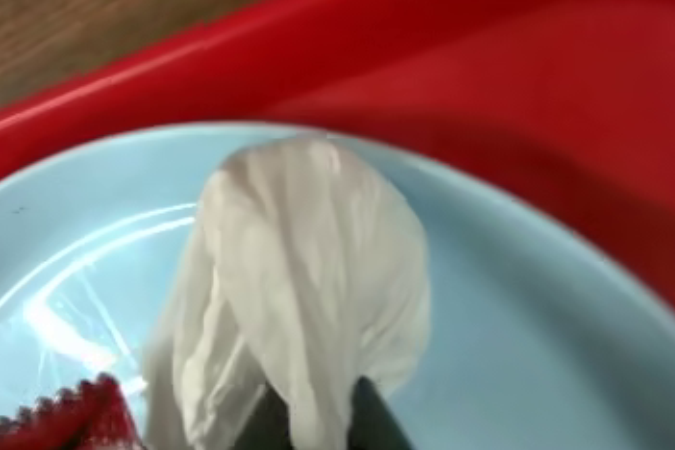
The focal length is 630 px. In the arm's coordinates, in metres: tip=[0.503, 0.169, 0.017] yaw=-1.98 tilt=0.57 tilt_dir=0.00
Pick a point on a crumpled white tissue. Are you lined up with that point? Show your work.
Crumpled white tissue: at (297, 283)
Going straight down, the gripper lands at: (347, 376)
Offset right in the image ≈ -0.001 m
Offset up in the image ≈ 0.019 m
Image right, in the arm's axes = (cos(yaw), sin(yaw)) = (cos(-1.98), sin(-1.98)) = (-0.398, -0.917)
Image up, in the arm's axes = (-sin(yaw), cos(yaw)) = (0.917, -0.398)
Move = offset right * image right + offset up * image up = -0.001 * (-0.398, -0.917) + 0.019 * (0.917, -0.398) = (0.018, -0.007) m
New position = tip + move = (0.503, 0.169) + (0.018, -0.007) = (0.521, 0.162) m
Length of the move = sqrt(0.018^2 + (-0.007)^2) = 0.019 m
Lined up (within 0.02 m)? 0.019 < 0.02, so yes
